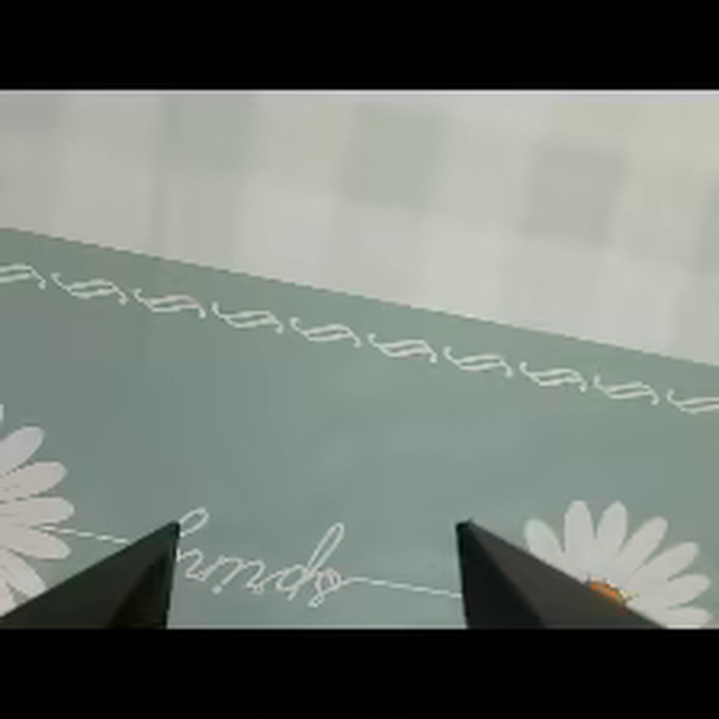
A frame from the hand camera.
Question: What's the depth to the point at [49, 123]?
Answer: 0.310 m

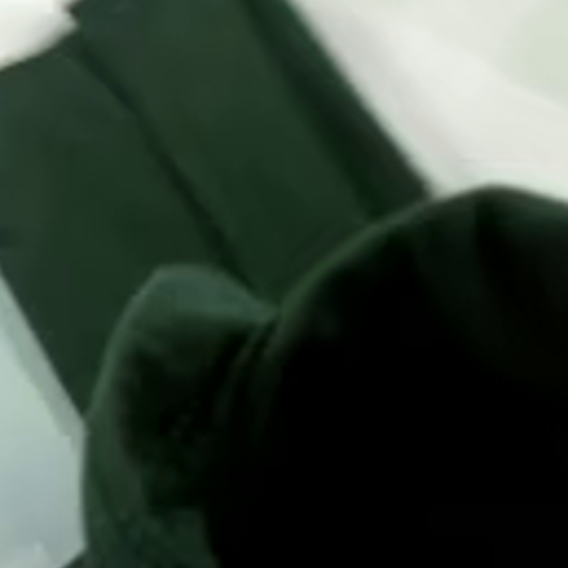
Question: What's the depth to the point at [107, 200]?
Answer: 0.363 m

